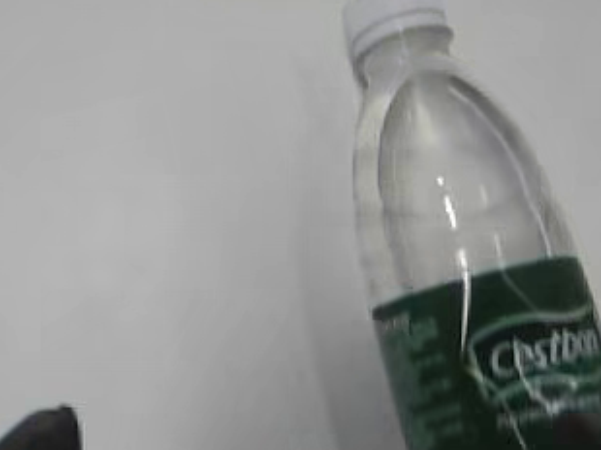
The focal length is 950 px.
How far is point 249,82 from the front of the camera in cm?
31.2

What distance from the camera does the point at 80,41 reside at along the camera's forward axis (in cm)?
31.4

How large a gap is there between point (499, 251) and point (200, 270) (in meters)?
0.095

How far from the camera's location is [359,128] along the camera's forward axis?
28.2 cm

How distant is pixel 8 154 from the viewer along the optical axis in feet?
0.997

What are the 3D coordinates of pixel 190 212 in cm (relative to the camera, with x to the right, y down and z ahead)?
(-3.5, -0.4, 30.1)

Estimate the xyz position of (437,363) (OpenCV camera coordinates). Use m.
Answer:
(0.036, 0.036, 0.251)

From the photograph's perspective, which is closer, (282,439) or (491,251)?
(491,251)

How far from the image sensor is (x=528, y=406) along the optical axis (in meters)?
0.243

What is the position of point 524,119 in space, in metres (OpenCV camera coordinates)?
(0.073, -0.034, 0.312)

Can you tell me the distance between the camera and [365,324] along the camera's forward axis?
0.965ft

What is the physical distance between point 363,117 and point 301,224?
1.64 inches

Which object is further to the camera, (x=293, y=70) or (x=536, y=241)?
(x=293, y=70)

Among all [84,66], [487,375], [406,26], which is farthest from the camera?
[84,66]

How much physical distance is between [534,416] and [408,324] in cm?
4.0

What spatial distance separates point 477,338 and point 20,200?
149mm

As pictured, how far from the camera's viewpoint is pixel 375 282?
0.268 meters

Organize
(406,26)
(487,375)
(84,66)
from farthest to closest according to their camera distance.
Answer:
1. (84,66)
2. (406,26)
3. (487,375)

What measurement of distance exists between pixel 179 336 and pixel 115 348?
0.020 m

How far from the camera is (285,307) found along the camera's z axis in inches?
11.60

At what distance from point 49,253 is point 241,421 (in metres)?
0.079

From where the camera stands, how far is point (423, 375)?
0.253m

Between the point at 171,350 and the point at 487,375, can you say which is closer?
the point at 487,375
